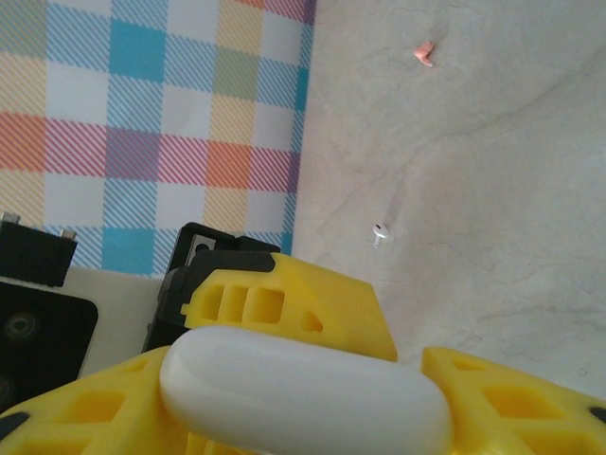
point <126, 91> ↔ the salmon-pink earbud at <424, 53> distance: 0.488 metres
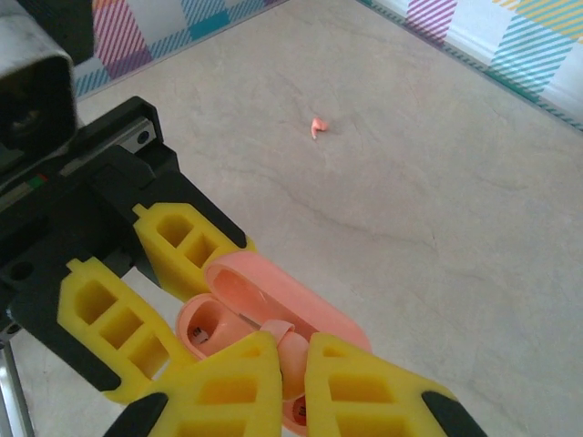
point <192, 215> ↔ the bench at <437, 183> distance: 0.390 metres
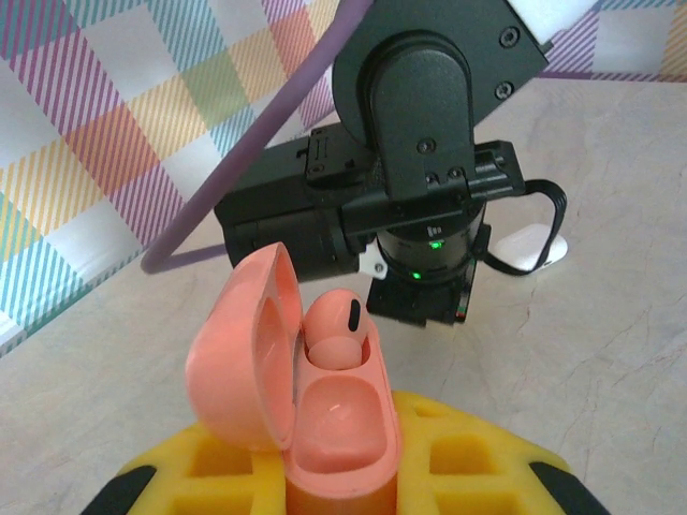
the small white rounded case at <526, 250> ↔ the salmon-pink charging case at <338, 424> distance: 0.345 metres
